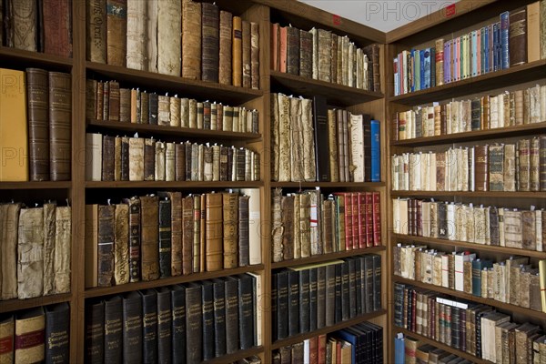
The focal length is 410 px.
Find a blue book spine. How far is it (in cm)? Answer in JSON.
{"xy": [376, 152], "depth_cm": 221.7}
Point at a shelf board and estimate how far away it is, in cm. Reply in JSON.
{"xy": [170, 280], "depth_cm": 160.7}
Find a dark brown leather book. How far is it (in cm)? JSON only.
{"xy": [38, 124], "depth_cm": 139.3}
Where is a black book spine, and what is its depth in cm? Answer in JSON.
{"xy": [321, 138], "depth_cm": 199.6}
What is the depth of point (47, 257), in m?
1.408
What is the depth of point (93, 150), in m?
1.492
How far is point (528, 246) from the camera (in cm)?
169.2
